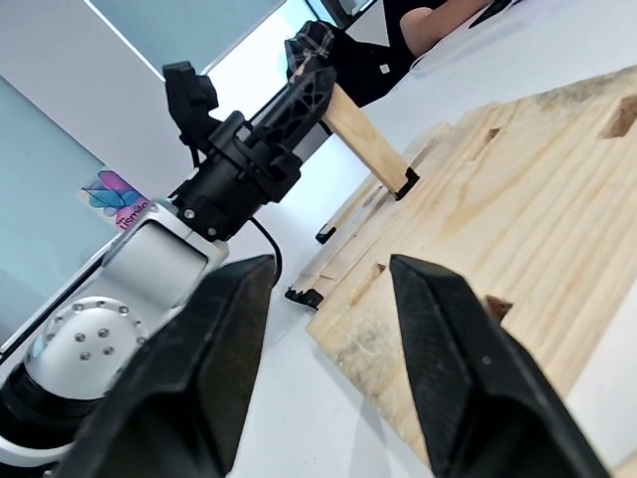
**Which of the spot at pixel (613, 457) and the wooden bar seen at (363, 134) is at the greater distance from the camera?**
I'd go with the wooden bar seen at (363, 134).

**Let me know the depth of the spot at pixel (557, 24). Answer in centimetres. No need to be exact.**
35 cm, roughly.

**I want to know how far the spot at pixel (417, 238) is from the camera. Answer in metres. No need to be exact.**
Maybe 0.20 m.

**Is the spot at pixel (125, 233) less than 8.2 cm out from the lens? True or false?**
false

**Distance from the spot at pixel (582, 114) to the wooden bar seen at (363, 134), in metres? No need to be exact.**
0.14 m or so.

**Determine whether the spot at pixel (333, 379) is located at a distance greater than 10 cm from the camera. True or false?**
true

